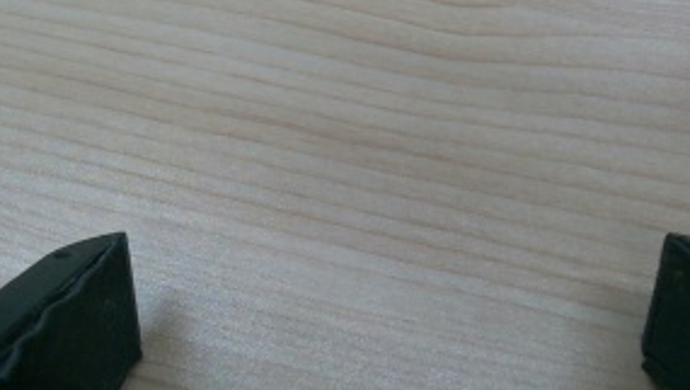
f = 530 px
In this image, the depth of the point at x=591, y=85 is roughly 0.124 metres.
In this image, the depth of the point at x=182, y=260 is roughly 0.103 metres.
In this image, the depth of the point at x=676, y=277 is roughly 0.076 metres.
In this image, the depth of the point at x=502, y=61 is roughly 0.127 metres.
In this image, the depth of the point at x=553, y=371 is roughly 0.092 metres.
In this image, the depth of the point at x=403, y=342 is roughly 0.094 metres.
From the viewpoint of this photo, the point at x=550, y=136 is 0.116 metres away.
